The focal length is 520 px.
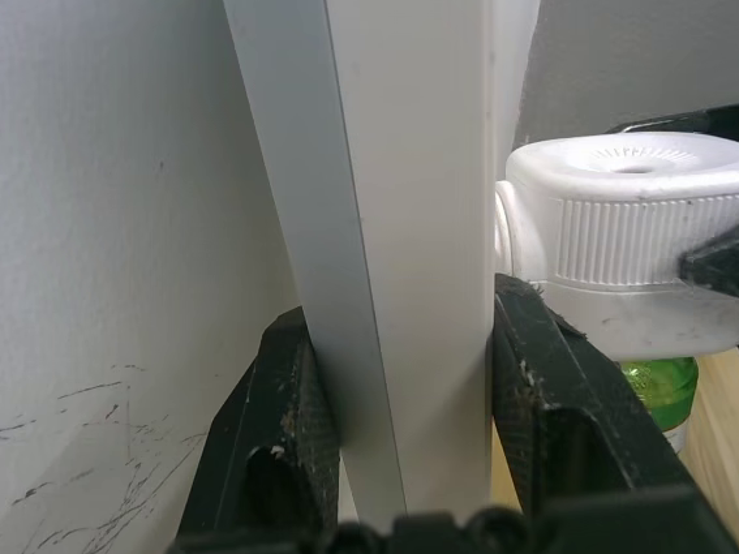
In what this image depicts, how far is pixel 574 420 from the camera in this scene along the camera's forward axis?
62 mm

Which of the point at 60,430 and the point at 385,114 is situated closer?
the point at 385,114

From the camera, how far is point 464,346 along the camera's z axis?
74 millimetres

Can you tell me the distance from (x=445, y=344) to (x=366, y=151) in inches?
1.16

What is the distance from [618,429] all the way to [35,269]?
0.277ft

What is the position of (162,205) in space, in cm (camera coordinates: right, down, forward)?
(-3.9, -1.3, 9.4)

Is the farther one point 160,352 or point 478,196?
point 160,352

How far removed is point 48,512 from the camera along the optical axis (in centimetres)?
8.6

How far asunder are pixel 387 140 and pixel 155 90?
51 mm

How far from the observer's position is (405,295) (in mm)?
70

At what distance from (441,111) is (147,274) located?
6.3 centimetres

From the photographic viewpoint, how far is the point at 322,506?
0.068 meters

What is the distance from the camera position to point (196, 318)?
107 mm

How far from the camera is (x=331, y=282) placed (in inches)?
2.76

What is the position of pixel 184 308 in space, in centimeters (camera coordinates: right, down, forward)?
(-3.8, 0.6, 10.3)

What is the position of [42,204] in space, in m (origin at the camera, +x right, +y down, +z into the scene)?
(-0.050, -0.011, 0.076)

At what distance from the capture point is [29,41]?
7.0 cm

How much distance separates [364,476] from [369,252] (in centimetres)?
4.5

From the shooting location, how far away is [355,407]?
0.081 metres

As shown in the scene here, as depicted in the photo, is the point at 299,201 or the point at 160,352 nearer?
the point at 299,201

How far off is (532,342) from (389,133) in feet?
0.110
